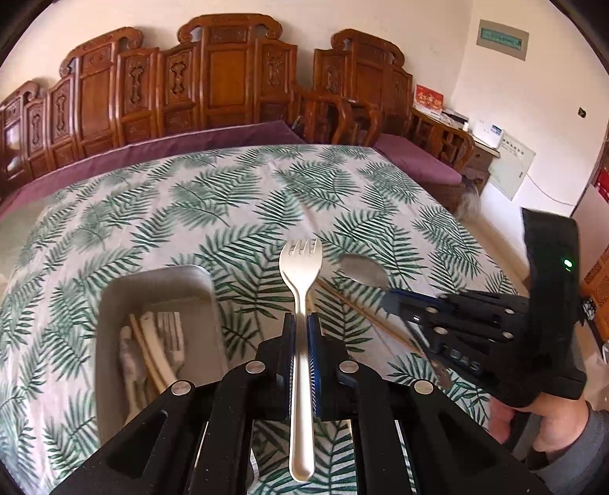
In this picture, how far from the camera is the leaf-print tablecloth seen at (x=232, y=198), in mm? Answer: 399
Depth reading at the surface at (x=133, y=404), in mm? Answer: 144
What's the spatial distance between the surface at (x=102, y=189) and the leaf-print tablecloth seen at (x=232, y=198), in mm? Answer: 332
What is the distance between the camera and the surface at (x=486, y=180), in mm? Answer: 1369
